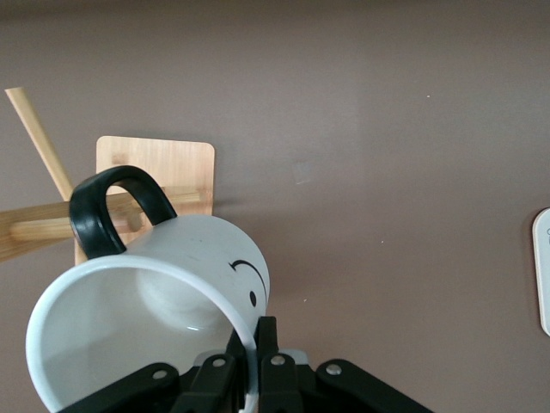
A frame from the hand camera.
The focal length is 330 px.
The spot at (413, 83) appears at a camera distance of 0.48 meters.
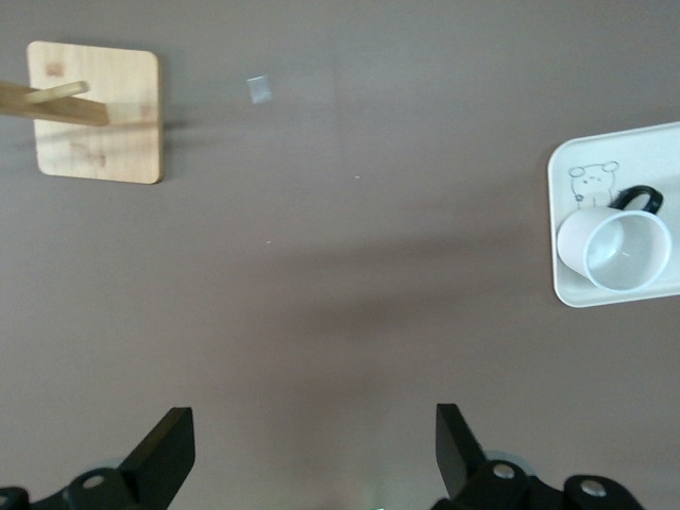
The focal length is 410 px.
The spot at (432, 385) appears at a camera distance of 0.59 meters.
